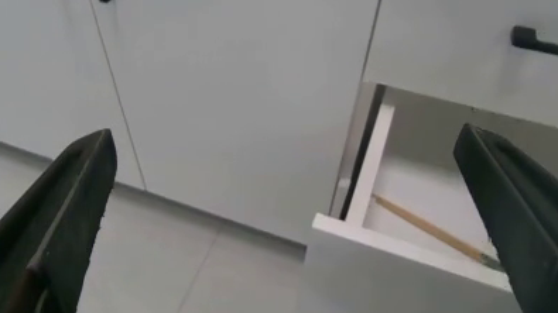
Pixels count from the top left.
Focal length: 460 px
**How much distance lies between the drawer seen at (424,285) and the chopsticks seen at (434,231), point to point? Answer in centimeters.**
19.4

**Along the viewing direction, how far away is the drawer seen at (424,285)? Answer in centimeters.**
45.0

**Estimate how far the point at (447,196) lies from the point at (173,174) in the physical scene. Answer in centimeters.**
46.8

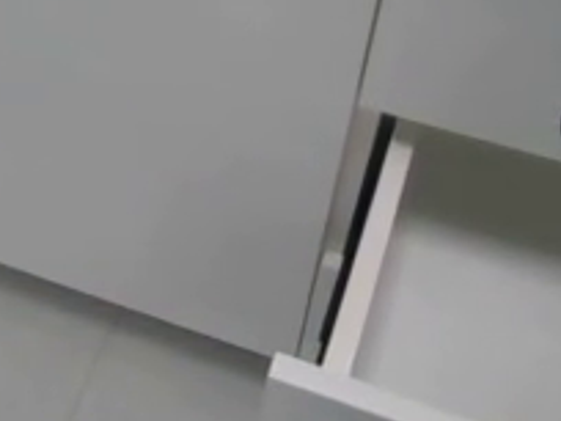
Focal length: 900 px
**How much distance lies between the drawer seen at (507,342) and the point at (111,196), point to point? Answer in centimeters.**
36.3

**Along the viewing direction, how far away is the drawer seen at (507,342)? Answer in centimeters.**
75.9

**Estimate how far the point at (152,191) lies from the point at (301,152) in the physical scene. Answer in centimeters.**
16.5

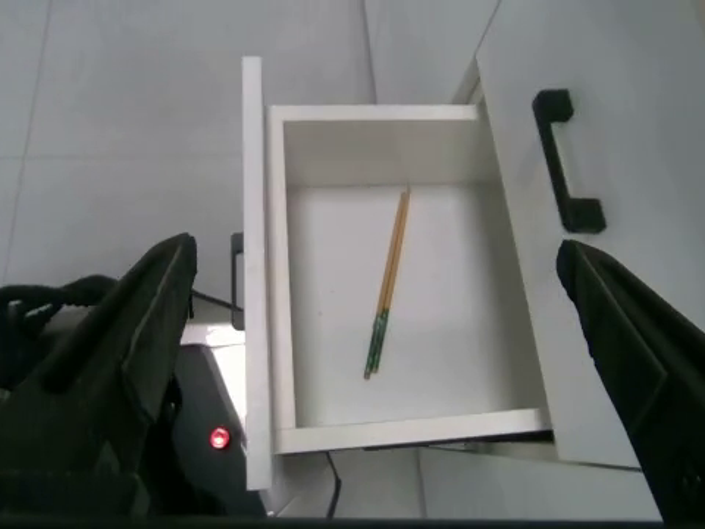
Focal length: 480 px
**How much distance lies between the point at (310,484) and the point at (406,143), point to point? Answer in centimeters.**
48.8

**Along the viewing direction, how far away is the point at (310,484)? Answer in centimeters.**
68.3

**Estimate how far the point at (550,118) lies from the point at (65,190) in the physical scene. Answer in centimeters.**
98.2

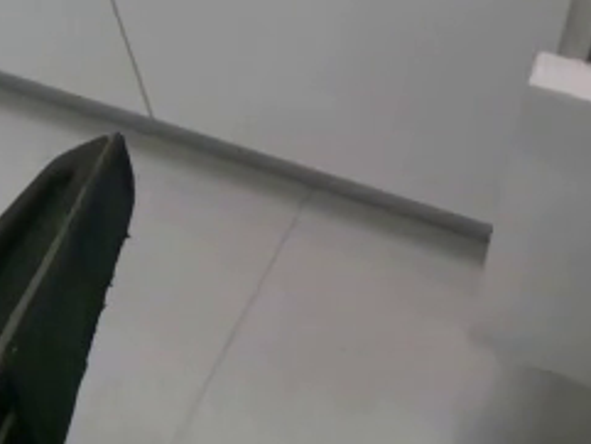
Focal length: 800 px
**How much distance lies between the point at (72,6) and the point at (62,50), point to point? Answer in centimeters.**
7.2

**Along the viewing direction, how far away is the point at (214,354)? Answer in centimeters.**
77.2

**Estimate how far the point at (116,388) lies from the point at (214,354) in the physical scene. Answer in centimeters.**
9.3

